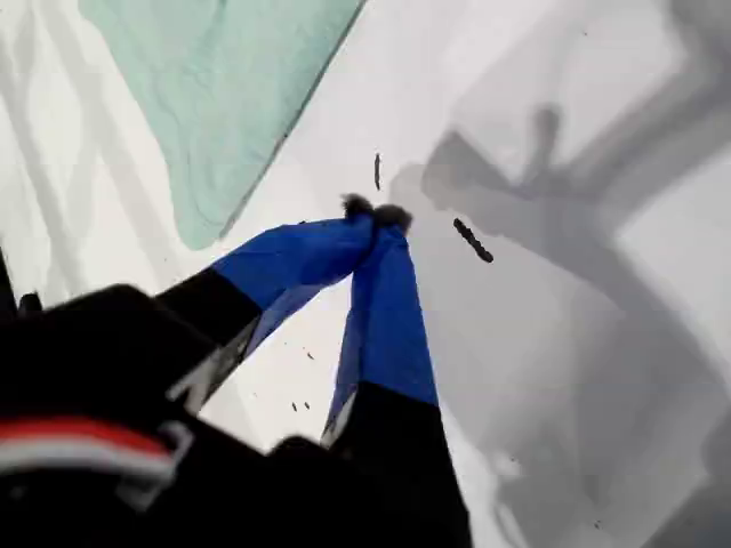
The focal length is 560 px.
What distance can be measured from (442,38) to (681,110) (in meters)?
0.06

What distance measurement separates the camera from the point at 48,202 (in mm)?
457

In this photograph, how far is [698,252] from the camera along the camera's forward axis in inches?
4.65

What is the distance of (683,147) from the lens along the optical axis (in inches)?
4.55

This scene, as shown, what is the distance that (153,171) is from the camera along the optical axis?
0.991 ft

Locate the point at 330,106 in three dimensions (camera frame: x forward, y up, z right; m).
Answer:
(0.187, 0.056, -0.010)

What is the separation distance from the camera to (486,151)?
0.15 m

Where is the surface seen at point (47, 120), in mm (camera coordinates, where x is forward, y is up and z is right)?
(419, 114, -233)

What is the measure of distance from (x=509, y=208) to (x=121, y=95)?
0.821 feet

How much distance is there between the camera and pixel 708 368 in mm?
122

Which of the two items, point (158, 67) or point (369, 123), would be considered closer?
point (369, 123)

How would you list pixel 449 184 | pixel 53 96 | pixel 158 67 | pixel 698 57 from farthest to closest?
pixel 53 96
pixel 158 67
pixel 449 184
pixel 698 57

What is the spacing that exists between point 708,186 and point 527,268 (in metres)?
0.04

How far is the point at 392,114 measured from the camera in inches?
6.62

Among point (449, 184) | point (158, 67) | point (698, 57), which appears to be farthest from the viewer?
point (158, 67)

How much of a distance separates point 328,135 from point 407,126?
3.6cm

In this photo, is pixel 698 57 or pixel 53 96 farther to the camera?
pixel 53 96

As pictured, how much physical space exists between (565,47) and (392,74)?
53 millimetres

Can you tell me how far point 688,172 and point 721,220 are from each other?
12 mm

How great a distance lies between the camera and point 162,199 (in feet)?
0.99

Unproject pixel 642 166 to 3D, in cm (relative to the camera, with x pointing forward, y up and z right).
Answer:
(12.2, 2.3, 6.0)

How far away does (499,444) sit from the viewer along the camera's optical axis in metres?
0.17

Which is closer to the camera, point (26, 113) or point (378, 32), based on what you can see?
point (378, 32)
